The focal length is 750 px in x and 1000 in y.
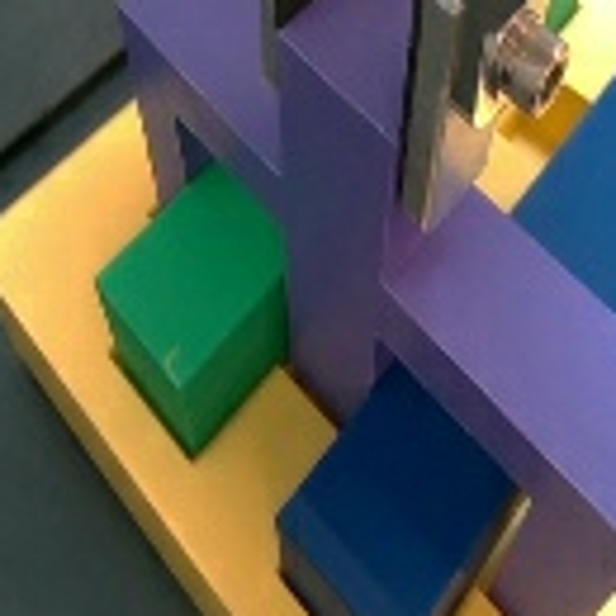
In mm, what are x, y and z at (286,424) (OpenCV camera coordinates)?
(-6, 25, 213)

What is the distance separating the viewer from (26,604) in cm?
24.6

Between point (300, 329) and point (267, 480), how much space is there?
1.28 inches

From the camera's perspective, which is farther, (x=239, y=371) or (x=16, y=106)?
(x=16, y=106)

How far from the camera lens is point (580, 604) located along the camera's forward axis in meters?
0.156

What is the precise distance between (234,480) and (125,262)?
5.3 centimetres

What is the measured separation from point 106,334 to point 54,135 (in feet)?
0.458

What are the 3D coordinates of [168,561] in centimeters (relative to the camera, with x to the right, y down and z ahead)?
(-4.5, 6.1, 24.2)

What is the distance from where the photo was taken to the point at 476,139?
0.130 meters

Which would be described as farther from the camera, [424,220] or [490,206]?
[490,206]

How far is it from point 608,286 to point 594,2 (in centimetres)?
12.9

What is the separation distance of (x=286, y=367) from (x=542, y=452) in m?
0.100

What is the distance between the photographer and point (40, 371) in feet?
0.834

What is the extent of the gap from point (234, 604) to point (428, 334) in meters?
0.078

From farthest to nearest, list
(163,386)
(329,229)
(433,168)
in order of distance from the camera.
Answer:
(163,386) → (329,229) → (433,168)

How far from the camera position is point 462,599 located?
18.7 cm

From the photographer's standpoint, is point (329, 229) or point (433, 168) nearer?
point (433, 168)

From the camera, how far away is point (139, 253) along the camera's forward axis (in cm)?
20.2

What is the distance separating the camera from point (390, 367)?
0.600 ft

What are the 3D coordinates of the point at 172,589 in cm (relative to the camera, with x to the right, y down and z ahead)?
(-4.4, 6.9, 24.7)

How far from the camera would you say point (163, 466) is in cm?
20.8

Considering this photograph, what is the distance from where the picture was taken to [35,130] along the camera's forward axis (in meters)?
0.341

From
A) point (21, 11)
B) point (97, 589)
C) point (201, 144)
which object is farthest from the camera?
point (21, 11)
